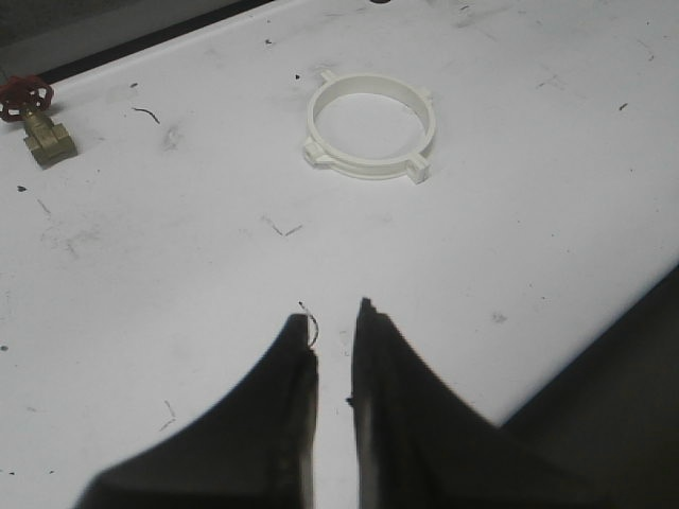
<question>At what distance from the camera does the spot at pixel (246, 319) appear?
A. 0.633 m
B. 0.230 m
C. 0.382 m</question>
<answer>C.</answer>
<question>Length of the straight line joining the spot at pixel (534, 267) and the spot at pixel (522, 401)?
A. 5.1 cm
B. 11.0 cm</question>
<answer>B.</answer>
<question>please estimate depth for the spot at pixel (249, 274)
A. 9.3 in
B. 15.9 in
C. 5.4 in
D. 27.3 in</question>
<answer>B.</answer>
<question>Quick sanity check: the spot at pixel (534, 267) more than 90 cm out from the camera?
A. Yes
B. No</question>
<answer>B.</answer>
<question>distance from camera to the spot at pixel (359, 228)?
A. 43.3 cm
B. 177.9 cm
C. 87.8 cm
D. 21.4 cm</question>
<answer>A.</answer>
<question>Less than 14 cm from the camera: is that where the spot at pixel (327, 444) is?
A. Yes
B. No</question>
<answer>B.</answer>
